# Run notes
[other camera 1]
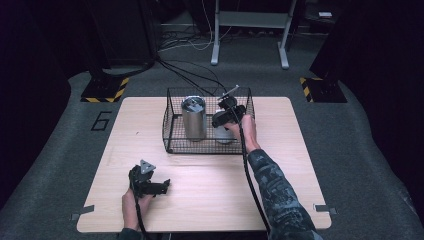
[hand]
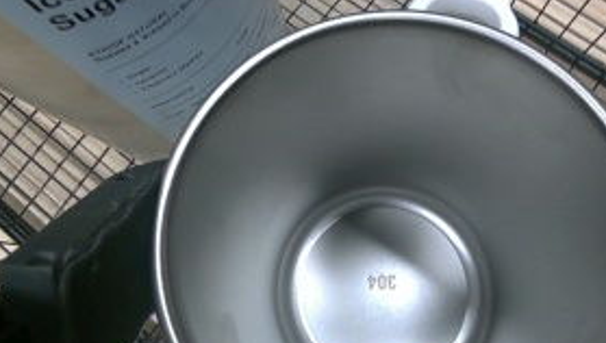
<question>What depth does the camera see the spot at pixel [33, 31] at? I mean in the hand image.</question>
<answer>Roughly 93 millimetres.</answer>
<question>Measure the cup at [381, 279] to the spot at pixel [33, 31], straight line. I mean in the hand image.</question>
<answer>It comes to 88 millimetres.</answer>
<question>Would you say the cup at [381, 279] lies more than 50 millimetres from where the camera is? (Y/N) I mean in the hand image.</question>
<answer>Y</answer>
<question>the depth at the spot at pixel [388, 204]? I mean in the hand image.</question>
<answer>That's 114 millimetres.</answer>
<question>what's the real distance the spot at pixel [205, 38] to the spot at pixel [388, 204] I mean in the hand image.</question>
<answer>The distance is about 62 millimetres.</answer>
